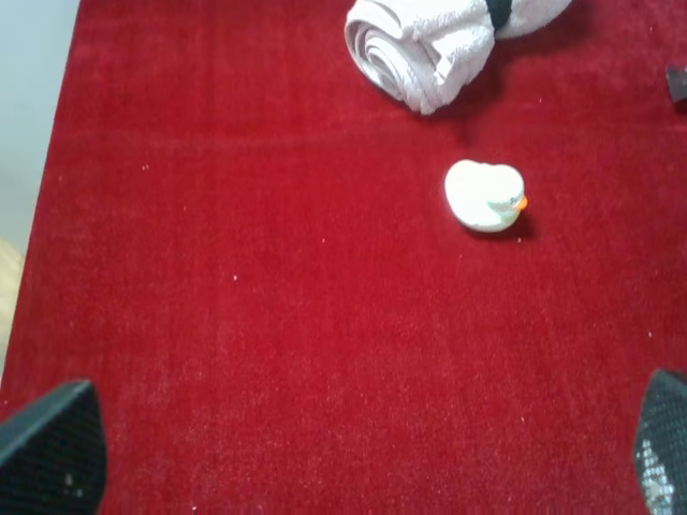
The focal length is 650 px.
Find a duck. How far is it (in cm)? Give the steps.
Location: (485, 196)
Opposite edges: (446, 196), (524, 196)
Size in pixels = 524 - 446 = 78 px
Physical size ≈ 4.8 cm
Distance from the camera = focal length × physical size / size in pixels = 650 × 4.8 / 78 = 40.0 cm
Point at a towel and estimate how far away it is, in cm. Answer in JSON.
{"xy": [429, 43], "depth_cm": 41.4}
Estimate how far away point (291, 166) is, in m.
0.448
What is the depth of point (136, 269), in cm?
40.9
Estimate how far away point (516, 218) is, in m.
0.425
